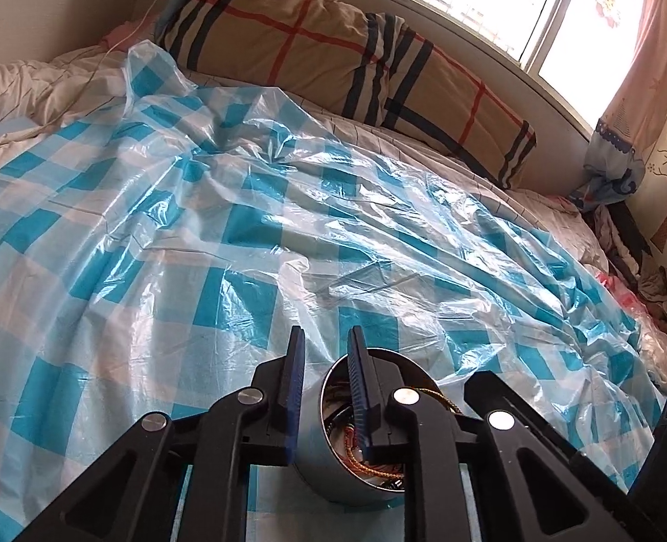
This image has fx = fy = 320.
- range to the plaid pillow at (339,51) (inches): 25.6
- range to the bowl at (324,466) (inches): 5.6
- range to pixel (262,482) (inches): 5.7
